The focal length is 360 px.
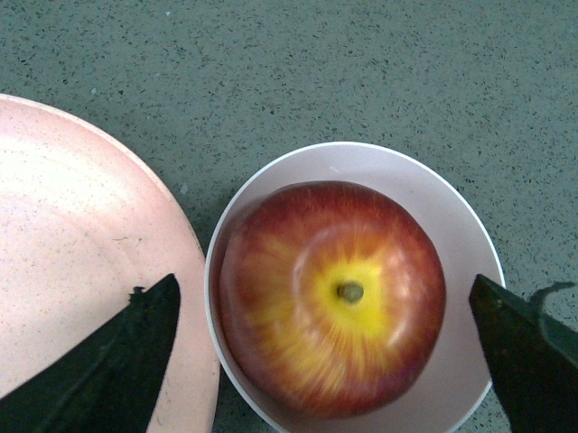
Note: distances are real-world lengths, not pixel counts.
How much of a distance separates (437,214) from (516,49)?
19.8 cm

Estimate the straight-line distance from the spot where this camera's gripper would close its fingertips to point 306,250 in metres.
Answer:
0.012

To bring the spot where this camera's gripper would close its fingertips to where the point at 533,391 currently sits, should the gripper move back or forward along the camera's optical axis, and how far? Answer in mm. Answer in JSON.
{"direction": "back", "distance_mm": 26}

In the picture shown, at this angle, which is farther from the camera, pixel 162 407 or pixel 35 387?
pixel 162 407

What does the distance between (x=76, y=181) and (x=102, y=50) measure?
0.294 feet

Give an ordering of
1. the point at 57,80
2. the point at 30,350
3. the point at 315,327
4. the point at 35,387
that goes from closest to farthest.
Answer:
the point at 35,387 → the point at 315,327 → the point at 30,350 → the point at 57,80

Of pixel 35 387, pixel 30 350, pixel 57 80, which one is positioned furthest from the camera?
pixel 57 80

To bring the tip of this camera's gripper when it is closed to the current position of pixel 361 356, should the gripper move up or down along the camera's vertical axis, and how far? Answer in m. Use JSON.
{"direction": "down", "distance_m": 0.019}

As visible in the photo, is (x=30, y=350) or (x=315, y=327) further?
(x=30, y=350)

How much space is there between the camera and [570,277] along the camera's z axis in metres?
0.207

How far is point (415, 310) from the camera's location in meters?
0.105

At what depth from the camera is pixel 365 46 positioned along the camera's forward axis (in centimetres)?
24.4

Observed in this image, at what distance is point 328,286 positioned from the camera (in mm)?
103

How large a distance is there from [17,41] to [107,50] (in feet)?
0.152

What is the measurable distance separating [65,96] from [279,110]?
0.116m

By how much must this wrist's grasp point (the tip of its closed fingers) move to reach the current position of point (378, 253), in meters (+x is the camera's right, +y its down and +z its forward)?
(0.017, -0.009, 0.005)

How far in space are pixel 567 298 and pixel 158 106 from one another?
25.5 centimetres

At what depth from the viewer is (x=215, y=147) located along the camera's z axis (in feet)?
0.643

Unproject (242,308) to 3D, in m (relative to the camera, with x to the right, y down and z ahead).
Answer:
(-0.014, 0.026, 0.106)

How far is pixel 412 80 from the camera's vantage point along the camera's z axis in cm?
23.9

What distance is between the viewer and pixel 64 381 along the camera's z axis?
6.3 cm

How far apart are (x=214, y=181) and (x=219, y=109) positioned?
0.047m

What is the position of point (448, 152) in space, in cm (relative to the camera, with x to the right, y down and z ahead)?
(9.9, -4.3, 22.2)

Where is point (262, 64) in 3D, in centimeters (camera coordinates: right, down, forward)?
(-1.6, -9.8, 22.2)

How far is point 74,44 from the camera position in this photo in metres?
0.204

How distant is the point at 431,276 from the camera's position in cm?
11.0

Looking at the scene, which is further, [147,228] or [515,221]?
[515,221]
